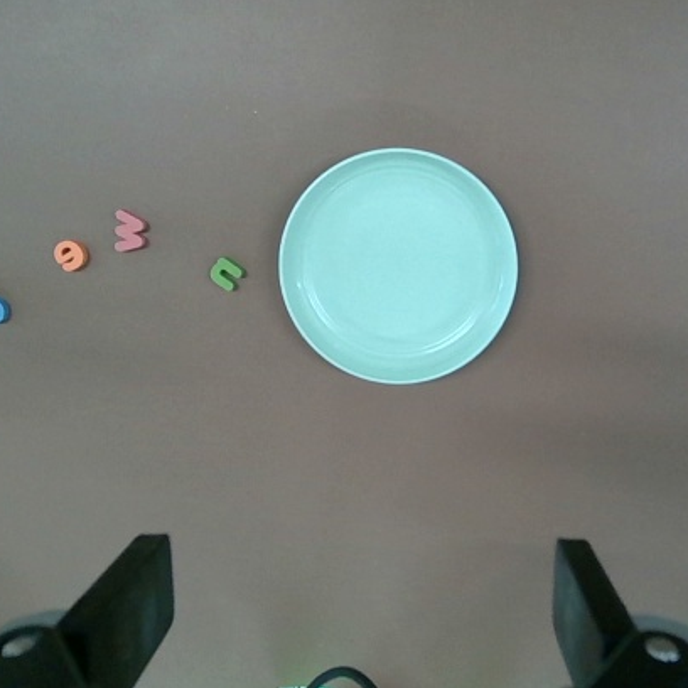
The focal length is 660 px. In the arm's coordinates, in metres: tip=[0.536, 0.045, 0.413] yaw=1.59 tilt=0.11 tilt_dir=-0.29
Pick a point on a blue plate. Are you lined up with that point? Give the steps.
Blue plate: pixel (398, 247)
Spot straight below the gripper: (411, 281)
Gap right in the picture ≈ -0.009 m
Gap up in the picture ≈ 0.030 m
Picture right, in the arm's axes = (cos(yaw), sin(yaw)) = (cos(1.59), sin(1.59)) = (-0.019, 1.000)
Picture up, in the arm's axes = (-sin(yaw), cos(yaw)) = (-1.000, -0.019)
Move = gap right × picture right + gap up × picture up = -0.009 × (-0.019, 1.000) + 0.030 × (-1.000, -0.019) = (-0.030, -0.010) m
Goal = tip + move = (0.536, 0.045) + (-0.030, -0.010) = (0.506, 0.035) m
Distance to move = √((-0.030)² + (-0.010)²) = 0.032 m
Lined up (within 0.02 m)? 0.032 ≥ 0.02, so no
